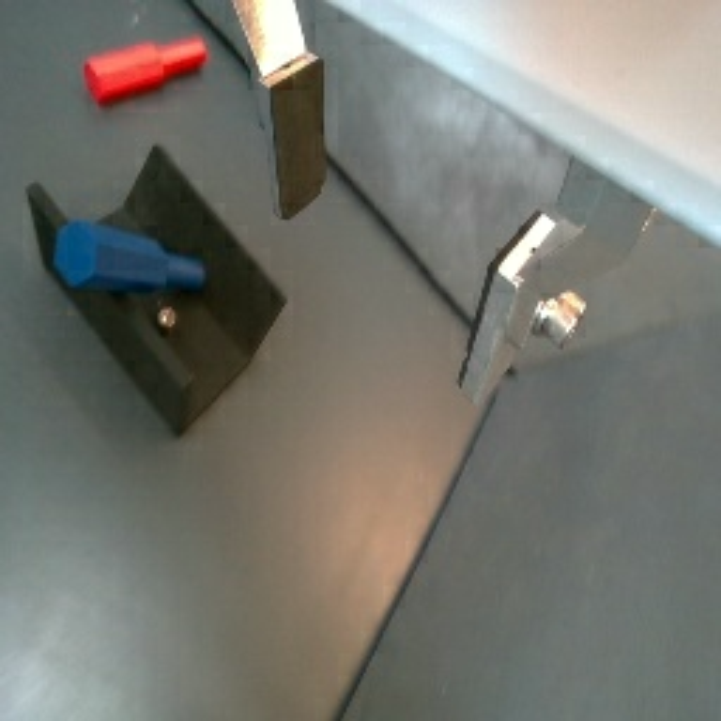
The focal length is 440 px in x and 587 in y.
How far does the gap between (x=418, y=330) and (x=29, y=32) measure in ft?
1.148

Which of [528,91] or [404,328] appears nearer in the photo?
[528,91]

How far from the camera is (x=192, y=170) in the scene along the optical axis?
34.6 cm

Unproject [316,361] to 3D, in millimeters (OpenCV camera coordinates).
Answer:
(-25, -1, 320)

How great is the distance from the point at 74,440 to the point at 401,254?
0.275 metres

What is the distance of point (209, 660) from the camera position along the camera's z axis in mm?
222

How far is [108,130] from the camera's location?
329mm

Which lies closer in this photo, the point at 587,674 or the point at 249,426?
the point at 587,674

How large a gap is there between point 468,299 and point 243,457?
8.92 inches

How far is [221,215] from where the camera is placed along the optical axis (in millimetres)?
339

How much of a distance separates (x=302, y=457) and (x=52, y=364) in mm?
151

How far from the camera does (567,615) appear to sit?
23.5 centimetres

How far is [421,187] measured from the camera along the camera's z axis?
1.296 feet

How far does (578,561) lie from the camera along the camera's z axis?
0.830ft

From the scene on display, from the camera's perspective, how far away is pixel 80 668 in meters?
0.202

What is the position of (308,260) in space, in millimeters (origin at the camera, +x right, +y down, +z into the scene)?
(-35, -62, 355)

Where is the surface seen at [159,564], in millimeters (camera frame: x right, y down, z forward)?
(-102, 80, 231)

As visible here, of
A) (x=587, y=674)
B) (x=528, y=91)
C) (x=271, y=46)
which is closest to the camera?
(x=528, y=91)

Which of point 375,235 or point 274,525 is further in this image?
point 375,235

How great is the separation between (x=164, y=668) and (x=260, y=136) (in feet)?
1.040

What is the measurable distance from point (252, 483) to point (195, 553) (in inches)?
1.72

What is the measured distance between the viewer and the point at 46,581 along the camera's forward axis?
21.0 cm

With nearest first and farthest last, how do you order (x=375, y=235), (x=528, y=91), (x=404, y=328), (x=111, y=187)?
(x=528, y=91) < (x=111, y=187) < (x=404, y=328) < (x=375, y=235)
